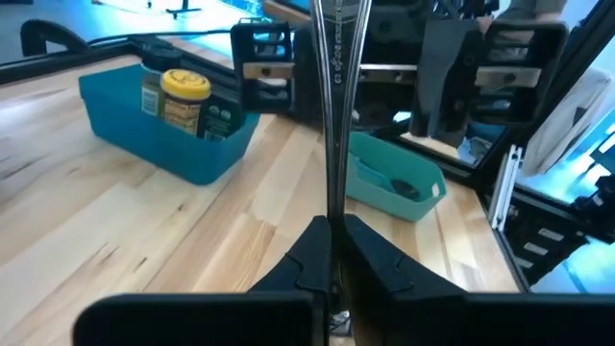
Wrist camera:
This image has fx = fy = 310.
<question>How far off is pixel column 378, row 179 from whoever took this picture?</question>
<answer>~478 millimeters.</answer>
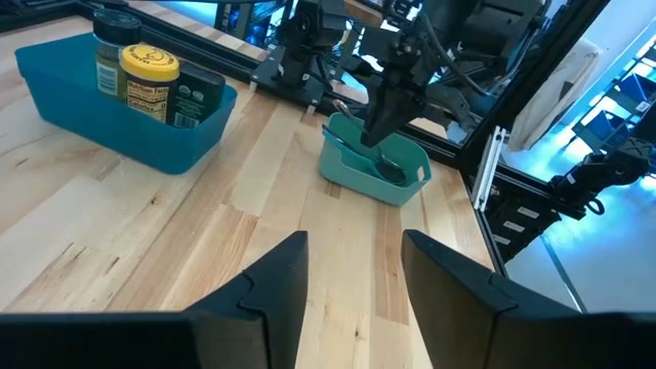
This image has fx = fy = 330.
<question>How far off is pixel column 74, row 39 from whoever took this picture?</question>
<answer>~363 millimeters.</answer>
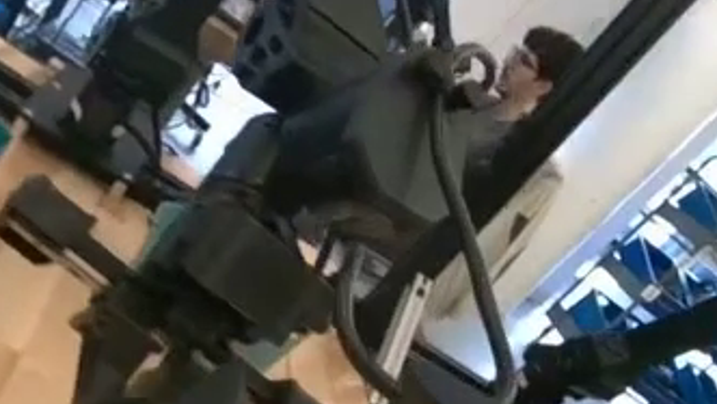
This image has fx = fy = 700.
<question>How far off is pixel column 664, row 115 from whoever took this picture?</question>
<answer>~4048 millimeters.</answer>
